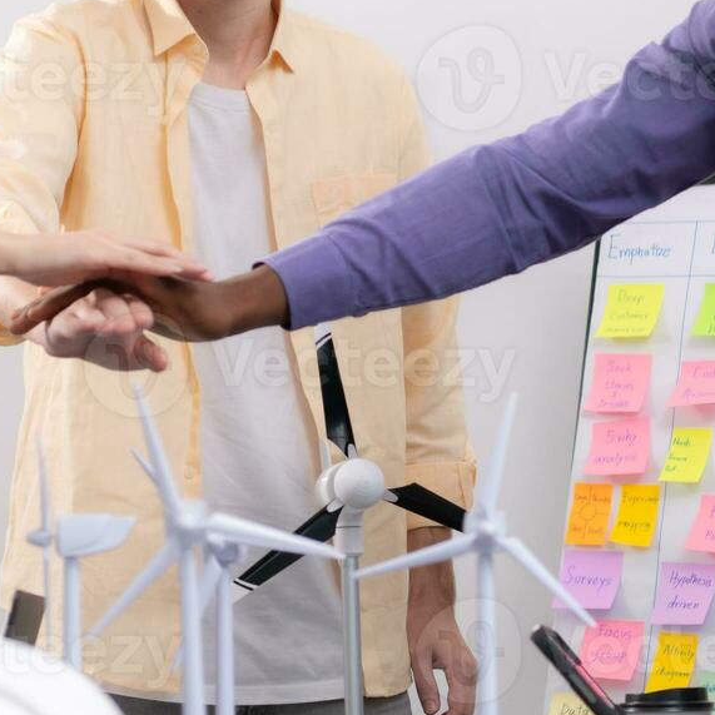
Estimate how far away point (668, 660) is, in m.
3.22
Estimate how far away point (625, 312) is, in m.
3.37
